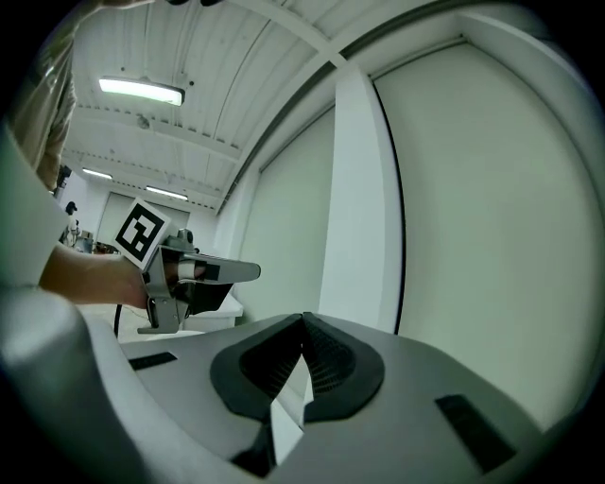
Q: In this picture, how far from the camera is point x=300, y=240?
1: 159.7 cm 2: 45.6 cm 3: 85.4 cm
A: 3
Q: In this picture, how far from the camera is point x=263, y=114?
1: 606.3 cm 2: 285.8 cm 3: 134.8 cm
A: 3
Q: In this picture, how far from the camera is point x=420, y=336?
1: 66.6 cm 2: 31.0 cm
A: 2
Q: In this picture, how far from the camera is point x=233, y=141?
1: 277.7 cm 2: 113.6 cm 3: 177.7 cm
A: 3
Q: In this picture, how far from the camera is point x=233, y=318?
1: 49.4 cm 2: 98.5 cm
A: 2
